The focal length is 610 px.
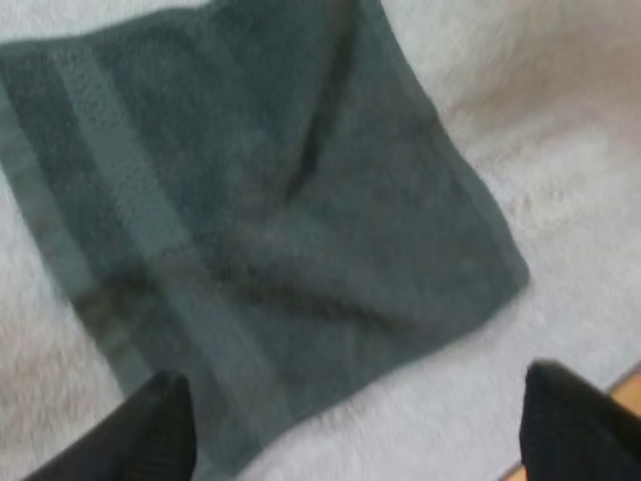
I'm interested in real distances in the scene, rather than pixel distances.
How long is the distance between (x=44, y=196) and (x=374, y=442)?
245 millimetres

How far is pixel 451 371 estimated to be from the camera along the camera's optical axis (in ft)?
1.388

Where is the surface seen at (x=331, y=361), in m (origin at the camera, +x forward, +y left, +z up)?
(0.389, 0.002, -0.070)

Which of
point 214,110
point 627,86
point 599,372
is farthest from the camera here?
point 627,86

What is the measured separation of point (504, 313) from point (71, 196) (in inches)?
11.84

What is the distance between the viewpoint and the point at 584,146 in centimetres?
50.9

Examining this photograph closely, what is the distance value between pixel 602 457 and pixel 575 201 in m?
0.452

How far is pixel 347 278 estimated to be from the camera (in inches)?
15.84

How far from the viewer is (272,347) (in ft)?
1.229

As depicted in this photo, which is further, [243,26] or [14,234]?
[243,26]

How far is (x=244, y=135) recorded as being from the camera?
0.389 metres

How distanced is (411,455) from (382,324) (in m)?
0.087

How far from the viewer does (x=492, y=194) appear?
46.2 centimetres

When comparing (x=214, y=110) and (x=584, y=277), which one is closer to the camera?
(x=214, y=110)

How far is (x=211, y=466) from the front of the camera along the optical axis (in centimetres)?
34.9

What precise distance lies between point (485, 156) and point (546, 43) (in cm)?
12.5

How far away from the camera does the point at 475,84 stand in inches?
18.58

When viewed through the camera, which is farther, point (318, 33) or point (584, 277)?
point (584, 277)

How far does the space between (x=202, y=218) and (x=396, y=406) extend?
17.4 cm

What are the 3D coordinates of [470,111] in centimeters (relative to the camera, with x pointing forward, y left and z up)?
(46.6, -10.3, 10.7)

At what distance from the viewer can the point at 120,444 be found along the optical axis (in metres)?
0.076

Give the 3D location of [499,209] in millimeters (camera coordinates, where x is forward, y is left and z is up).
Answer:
(463, -125, 32)

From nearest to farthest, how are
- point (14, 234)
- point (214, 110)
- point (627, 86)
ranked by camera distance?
point (14, 234), point (214, 110), point (627, 86)
